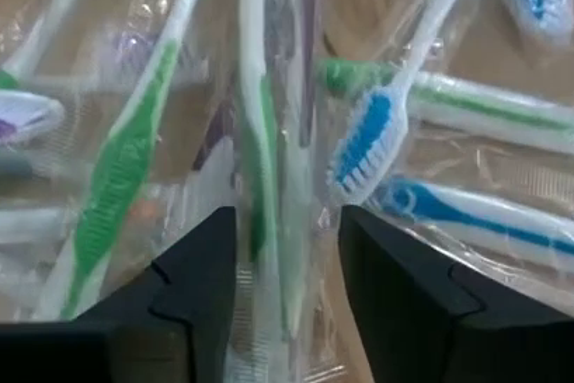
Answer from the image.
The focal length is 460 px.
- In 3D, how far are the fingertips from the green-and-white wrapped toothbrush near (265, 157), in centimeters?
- 1.9 cm
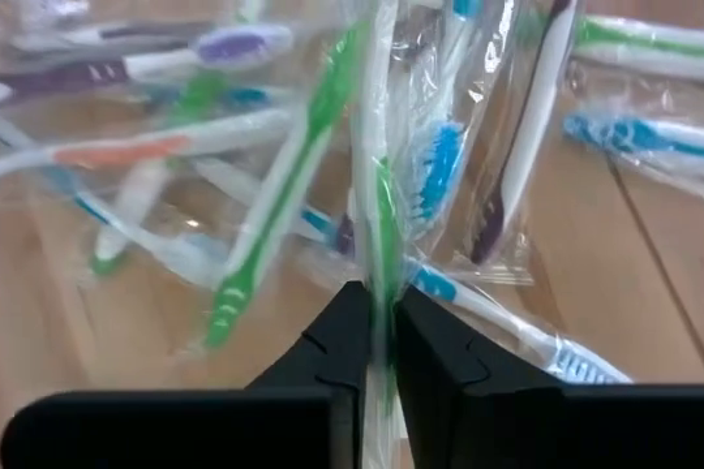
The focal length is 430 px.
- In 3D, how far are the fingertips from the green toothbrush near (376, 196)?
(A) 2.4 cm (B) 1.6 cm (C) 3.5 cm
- (C) 3.5 cm
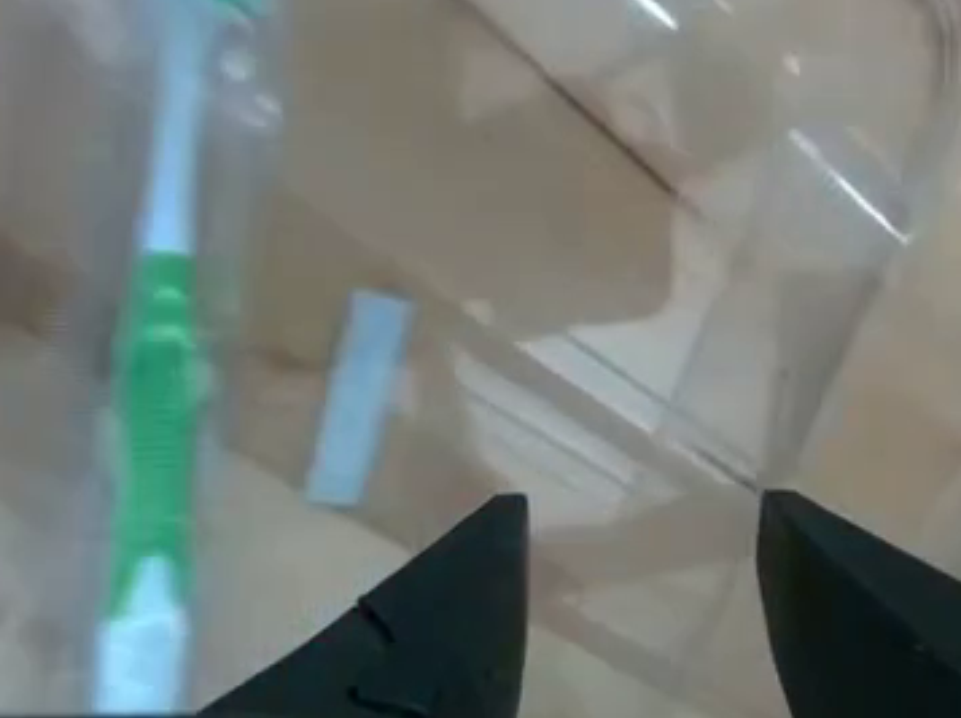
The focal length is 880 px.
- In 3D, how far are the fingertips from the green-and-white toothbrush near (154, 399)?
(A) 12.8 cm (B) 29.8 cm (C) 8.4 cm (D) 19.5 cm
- (C) 8.4 cm
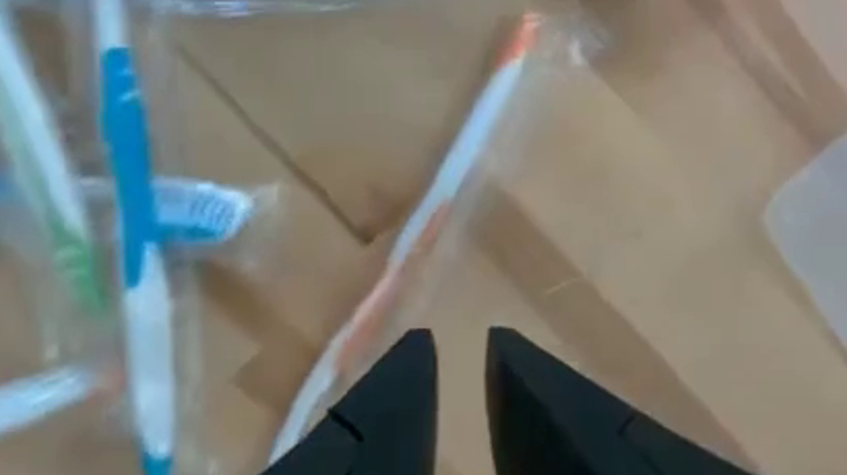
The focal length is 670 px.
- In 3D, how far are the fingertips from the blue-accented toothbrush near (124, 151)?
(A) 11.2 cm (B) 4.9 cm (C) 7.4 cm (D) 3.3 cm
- (A) 11.2 cm
